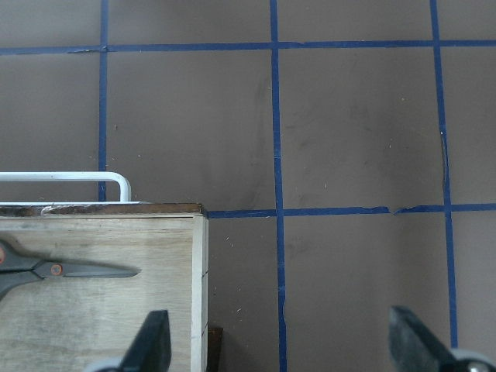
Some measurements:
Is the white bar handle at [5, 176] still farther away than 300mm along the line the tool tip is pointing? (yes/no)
no
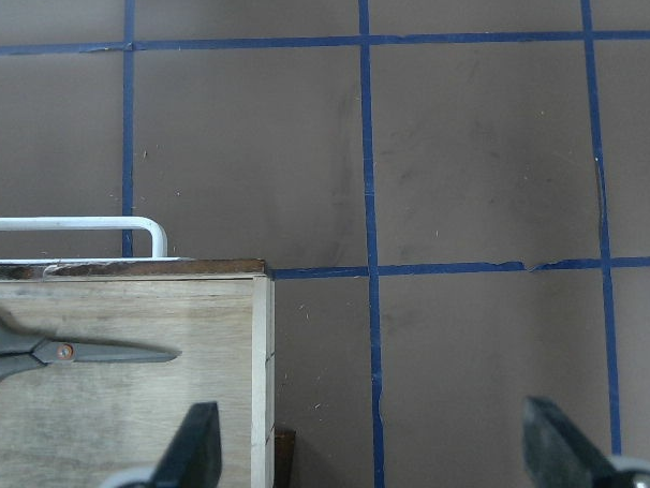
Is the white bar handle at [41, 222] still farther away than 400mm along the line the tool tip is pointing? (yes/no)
no
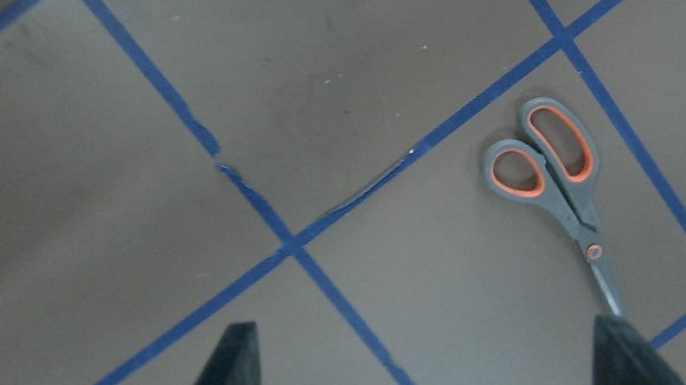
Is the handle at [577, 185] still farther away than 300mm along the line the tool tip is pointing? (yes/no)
no
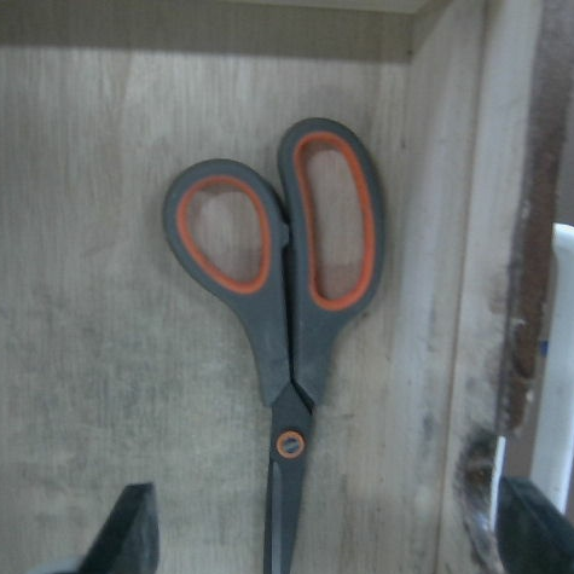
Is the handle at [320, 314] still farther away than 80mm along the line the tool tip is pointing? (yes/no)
no
